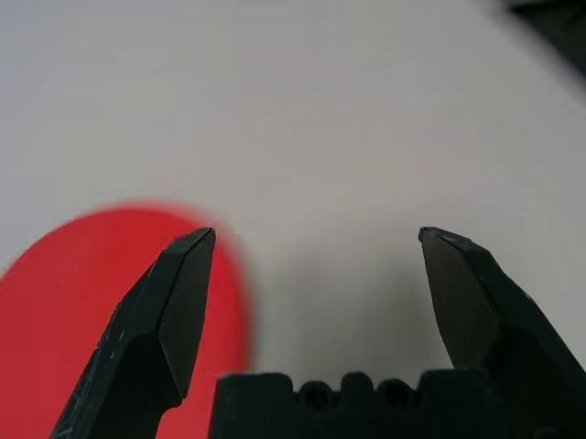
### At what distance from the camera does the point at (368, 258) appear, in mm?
200 mm

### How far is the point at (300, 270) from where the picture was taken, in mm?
200 mm

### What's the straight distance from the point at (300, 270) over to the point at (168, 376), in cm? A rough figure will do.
12 cm

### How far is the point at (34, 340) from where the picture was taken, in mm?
190 mm

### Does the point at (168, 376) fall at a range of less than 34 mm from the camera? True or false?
false

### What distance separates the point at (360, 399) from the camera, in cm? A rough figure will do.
6 cm

